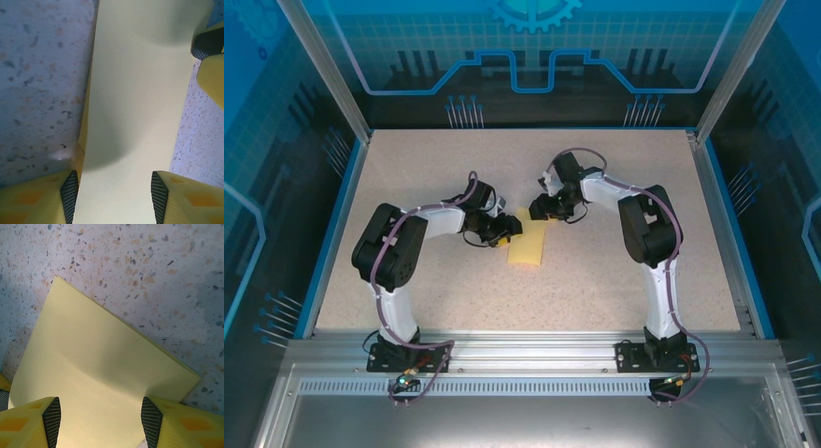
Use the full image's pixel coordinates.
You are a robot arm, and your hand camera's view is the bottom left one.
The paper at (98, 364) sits 2.3 cm from the gripper's fingertips.
